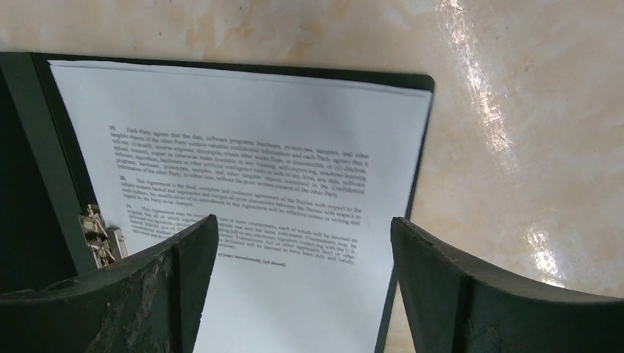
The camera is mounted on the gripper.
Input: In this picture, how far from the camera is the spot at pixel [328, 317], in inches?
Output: 9 in.
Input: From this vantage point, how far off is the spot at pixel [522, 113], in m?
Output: About 0.16 m from the camera.
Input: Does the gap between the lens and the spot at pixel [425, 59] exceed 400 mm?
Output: no
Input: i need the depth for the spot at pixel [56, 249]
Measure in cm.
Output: About 26 cm from the camera.
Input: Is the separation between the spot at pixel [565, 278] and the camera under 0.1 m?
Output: no
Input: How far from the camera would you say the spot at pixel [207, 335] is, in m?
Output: Estimated at 0.28 m.
